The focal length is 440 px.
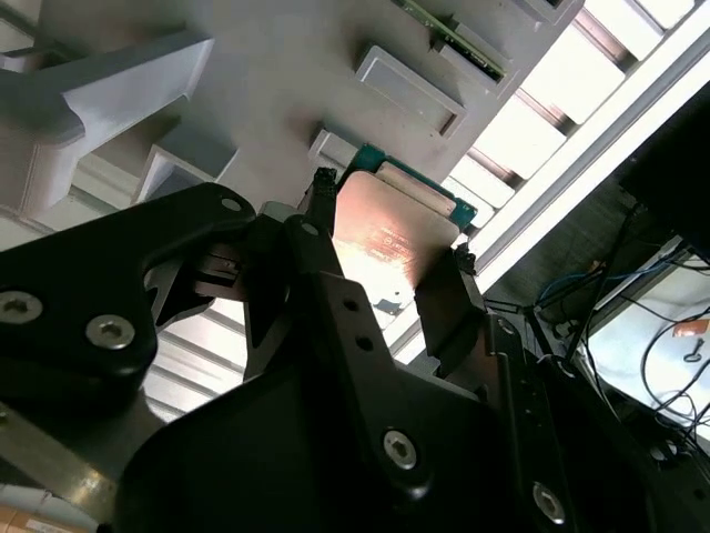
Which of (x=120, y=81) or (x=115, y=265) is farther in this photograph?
(x=120, y=81)

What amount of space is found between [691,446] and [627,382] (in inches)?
19.65

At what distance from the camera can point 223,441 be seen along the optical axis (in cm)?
6.0

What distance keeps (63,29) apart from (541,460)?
0.272 m

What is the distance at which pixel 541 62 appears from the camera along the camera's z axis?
0.736 ft

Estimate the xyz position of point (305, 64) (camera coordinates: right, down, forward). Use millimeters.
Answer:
(-24, -101, 222)

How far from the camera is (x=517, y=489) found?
0.217 feet

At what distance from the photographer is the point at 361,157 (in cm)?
13.3

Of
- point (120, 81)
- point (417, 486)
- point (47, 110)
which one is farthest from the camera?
point (120, 81)

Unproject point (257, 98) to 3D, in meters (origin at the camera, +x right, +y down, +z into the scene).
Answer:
(-0.050, -0.088, 0.231)

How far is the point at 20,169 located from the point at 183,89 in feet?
0.433

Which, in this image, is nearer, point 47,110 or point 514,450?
point 514,450

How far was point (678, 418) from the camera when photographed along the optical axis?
1.468 meters

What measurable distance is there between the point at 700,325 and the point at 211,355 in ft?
4.615

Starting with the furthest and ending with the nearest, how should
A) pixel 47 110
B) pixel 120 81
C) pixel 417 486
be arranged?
1. pixel 120 81
2. pixel 47 110
3. pixel 417 486

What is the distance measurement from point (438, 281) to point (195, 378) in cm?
28.1

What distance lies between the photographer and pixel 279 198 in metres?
0.263

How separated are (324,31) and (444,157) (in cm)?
9.0

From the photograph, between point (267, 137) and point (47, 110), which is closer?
point (47, 110)

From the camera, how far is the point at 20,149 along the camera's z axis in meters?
0.104

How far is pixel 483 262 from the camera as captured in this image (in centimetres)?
29.4

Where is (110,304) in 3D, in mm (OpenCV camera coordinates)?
(-38, 6, 68)

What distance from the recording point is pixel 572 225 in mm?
1237
